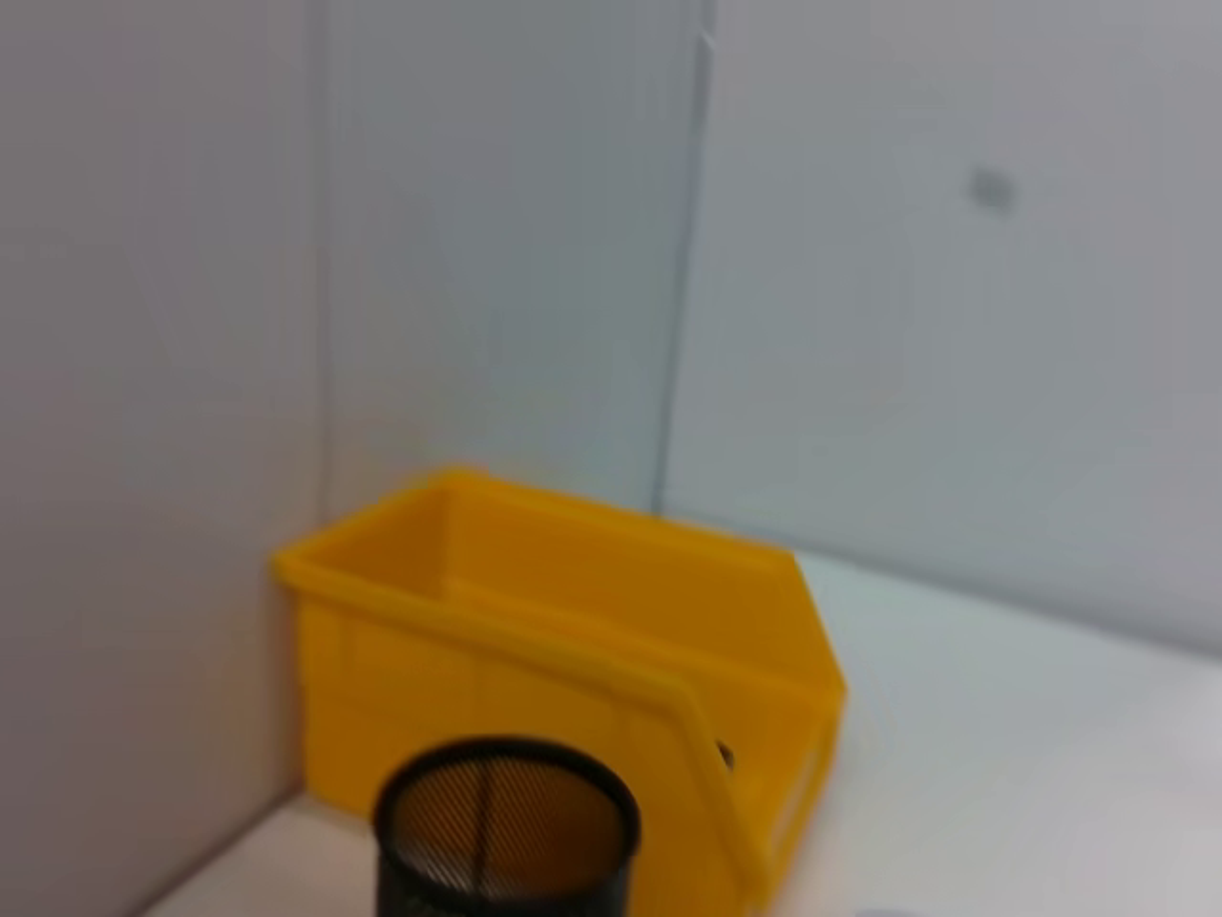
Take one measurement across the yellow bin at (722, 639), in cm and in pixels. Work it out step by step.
True span: about 23.9 cm
Opposite edges: (301, 629), (828, 764)
Span in pixels = sqrt((828 - 301)^2 + (764 - 629)^2) = 544 px
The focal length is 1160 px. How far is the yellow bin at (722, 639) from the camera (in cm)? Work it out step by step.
Depth = focal length * true span / span in pixels = 1160 * 23.9 / 544 = 51.0 cm
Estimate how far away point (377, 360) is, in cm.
51.9
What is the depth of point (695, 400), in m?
0.87
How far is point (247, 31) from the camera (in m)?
0.41
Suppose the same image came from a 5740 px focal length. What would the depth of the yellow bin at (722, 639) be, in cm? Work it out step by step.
Depth = focal length * true span / span in pixels = 5740 * 23.9 / 544 = 252.2 cm
